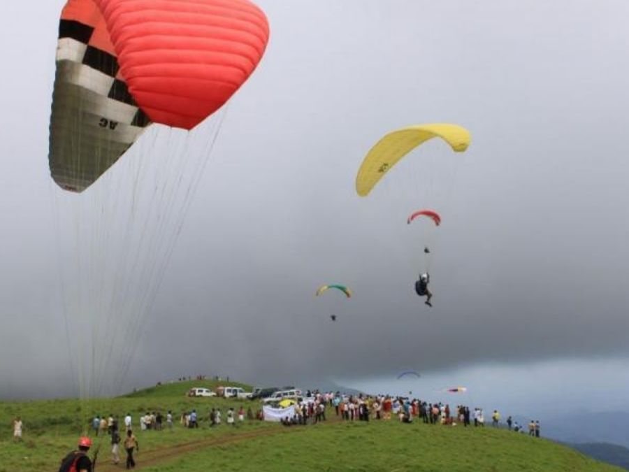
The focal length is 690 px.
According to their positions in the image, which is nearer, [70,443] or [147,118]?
[147,118]

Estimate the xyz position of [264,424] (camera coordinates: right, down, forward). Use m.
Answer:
(-3.10, 11.65, 42.75)

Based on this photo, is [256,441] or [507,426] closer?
[256,441]

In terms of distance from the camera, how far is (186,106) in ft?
56.6

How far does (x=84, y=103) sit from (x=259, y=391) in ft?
145

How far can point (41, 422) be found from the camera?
169 feet

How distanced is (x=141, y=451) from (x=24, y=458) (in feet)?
16.9

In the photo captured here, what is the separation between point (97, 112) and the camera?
21005 millimetres

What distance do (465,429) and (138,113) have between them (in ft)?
102

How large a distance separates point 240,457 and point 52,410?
29126 mm

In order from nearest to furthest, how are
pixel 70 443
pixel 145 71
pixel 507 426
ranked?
pixel 145 71, pixel 70 443, pixel 507 426

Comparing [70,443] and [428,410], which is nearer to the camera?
[70,443]

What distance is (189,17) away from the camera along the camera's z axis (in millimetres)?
17403

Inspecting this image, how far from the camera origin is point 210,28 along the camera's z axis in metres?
17.5

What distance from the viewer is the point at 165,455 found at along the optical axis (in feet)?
102

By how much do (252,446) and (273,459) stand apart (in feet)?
8.76

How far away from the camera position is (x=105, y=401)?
187ft

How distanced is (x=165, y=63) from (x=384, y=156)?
1791 centimetres

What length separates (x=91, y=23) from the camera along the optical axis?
68.0 feet

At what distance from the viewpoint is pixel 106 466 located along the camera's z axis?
28.5 metres

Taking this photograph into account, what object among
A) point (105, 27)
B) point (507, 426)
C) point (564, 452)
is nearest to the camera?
point (105, 27)

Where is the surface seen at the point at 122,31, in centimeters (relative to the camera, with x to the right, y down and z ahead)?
(-472, -503, 1692)

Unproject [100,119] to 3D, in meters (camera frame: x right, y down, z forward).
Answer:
(-6.58, -3.56, 21.12)
